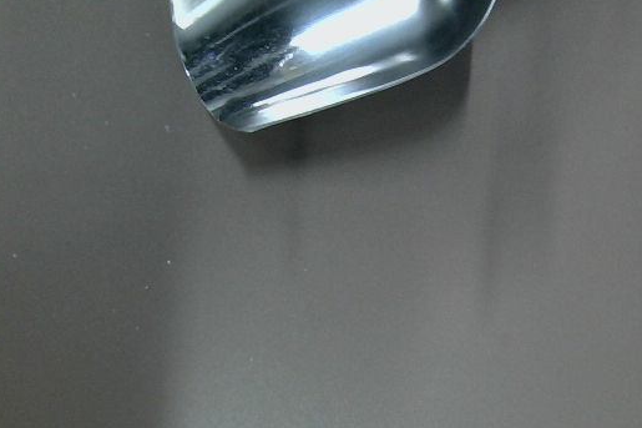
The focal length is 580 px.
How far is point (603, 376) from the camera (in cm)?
30.7
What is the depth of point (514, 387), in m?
0.303
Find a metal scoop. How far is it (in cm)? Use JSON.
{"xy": [271, 56], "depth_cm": 25.9}
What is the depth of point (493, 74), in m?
0.287
